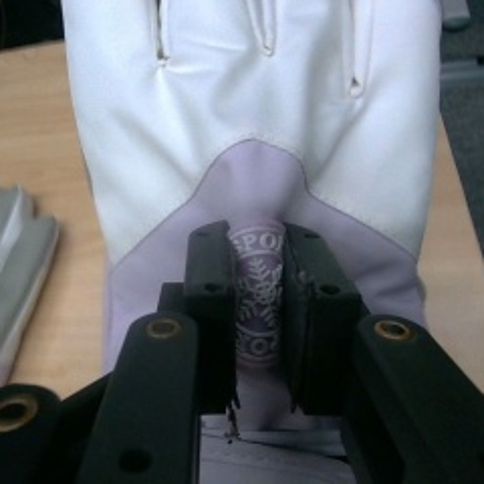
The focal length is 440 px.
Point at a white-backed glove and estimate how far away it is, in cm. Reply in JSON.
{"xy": [255, 103], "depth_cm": 12.0}
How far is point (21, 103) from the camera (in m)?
0.41
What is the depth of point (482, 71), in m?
1.10
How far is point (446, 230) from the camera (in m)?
0.24
